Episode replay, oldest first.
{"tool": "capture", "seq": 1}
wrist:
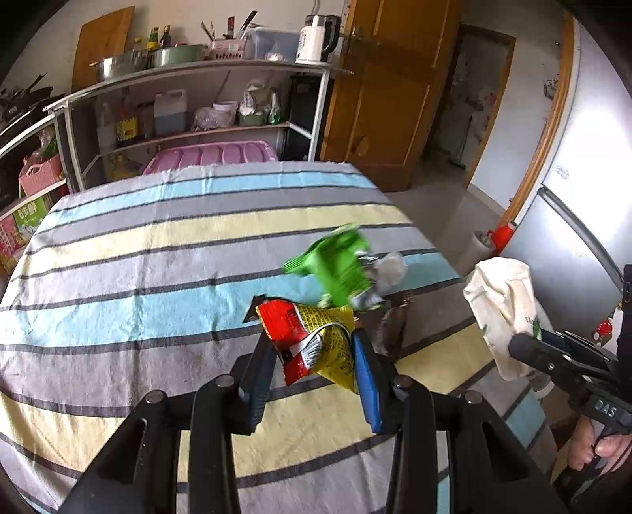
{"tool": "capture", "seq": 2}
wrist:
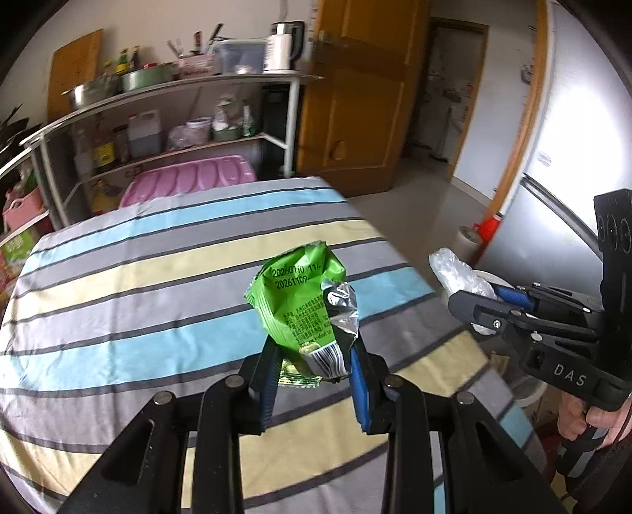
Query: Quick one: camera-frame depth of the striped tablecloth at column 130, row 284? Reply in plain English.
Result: Its depth is about 0.205 metres.
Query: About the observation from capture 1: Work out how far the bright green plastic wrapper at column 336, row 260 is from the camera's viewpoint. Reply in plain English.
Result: Estimated at 0.163 metres.
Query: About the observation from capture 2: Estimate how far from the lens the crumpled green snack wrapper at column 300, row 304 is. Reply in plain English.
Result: 0.102 metres, roughly.
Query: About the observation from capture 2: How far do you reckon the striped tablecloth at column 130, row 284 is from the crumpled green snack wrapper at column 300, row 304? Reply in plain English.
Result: ~0.213 metres
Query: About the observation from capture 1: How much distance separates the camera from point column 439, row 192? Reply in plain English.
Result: It's about 1.817 metres away.
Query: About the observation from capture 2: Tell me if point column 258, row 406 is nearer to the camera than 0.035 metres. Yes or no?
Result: No
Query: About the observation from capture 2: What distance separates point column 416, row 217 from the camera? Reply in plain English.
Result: It's about 1.457 metres away.
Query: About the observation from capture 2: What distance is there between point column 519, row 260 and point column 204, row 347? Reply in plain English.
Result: They're about 0.872 metres apart.
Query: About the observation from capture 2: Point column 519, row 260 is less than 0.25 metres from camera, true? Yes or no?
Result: No
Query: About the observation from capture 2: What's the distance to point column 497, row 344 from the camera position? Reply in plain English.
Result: It's about 0.350 metres away.
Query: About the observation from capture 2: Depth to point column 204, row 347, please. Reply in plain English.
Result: About 0.175 metres.
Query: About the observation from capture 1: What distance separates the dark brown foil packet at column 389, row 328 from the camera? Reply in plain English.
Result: I'd say 0.172 metres.
